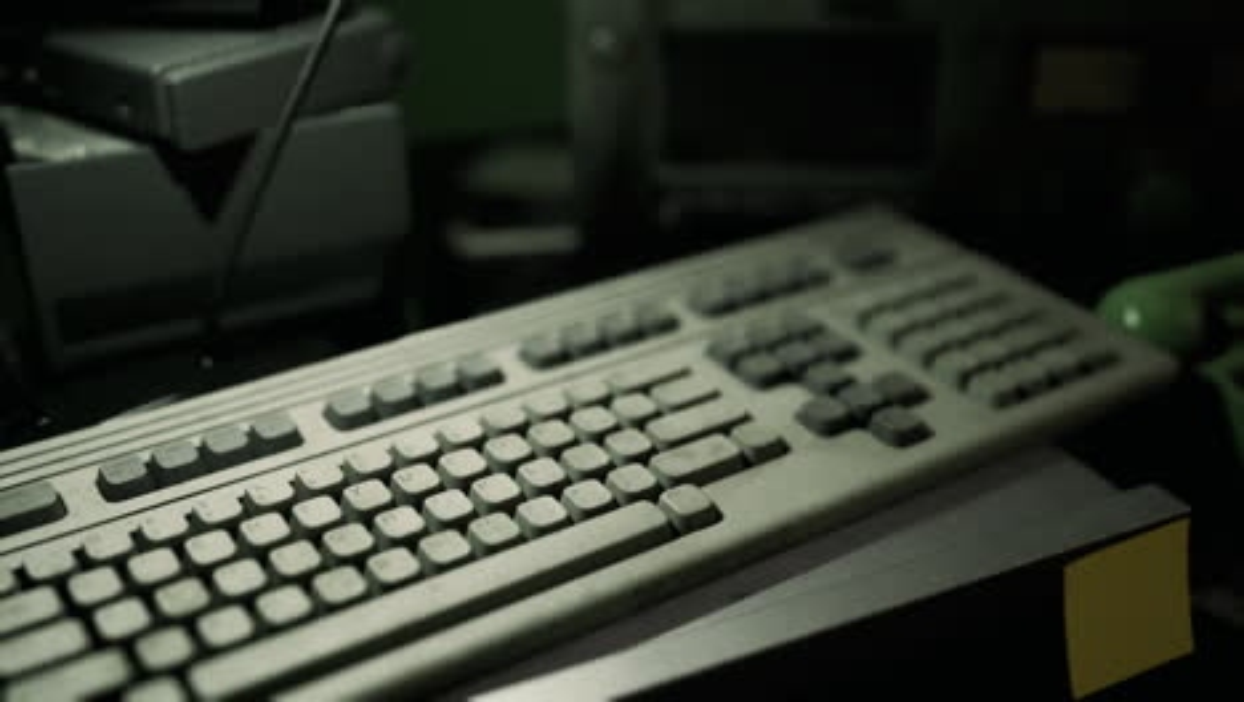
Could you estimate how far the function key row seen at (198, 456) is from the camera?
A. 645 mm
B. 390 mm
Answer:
A
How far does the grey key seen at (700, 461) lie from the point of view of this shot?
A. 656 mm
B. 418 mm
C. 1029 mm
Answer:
A
